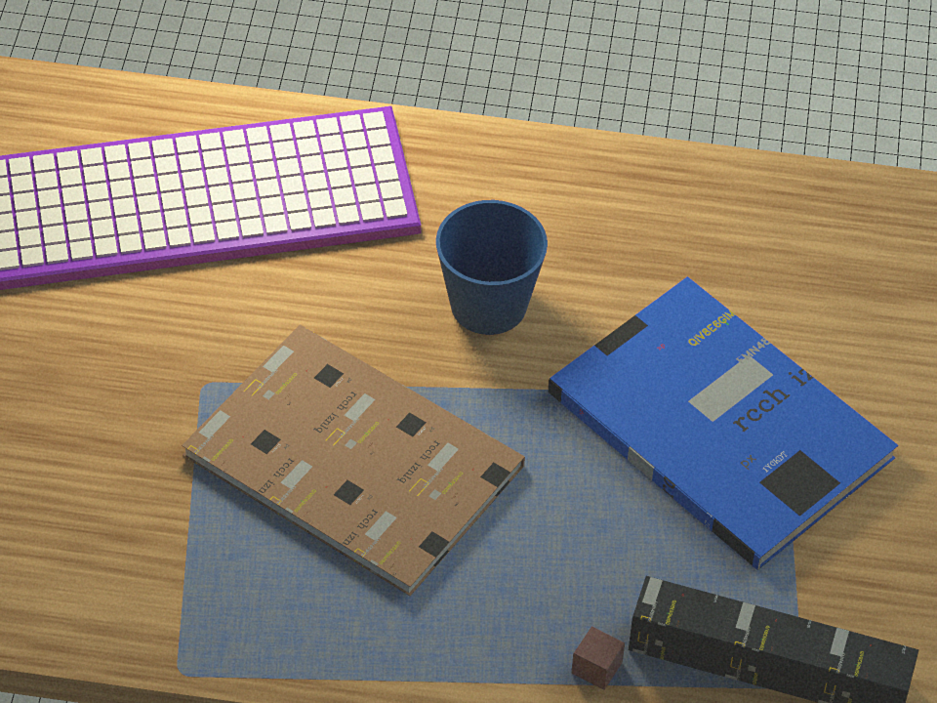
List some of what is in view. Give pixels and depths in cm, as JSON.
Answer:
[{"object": "book", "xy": [722, 421], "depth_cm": 213.9}]

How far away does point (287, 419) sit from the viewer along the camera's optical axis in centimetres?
213.5

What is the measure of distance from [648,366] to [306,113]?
38.0cm

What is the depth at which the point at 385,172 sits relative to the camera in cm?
228.4

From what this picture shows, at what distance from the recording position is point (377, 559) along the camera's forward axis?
2.06m

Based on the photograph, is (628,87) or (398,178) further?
(628,87)

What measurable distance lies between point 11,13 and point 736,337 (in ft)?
4.45

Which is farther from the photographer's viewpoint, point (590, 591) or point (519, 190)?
point (519, 190)

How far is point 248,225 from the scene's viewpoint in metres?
2.25

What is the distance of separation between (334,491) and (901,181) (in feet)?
1.81

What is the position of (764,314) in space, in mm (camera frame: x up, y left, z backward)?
(28, -229, -2225)

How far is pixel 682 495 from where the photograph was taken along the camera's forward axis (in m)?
2.10

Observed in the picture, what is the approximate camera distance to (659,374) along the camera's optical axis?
7.103 ft

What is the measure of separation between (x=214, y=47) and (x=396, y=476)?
124.6cm

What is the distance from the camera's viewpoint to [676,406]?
2147 millimetres

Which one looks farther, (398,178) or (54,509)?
(398,178)

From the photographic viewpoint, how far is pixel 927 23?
329.8 cm

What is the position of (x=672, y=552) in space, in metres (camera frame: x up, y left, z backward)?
(-0.145, -0.148, -2.085)
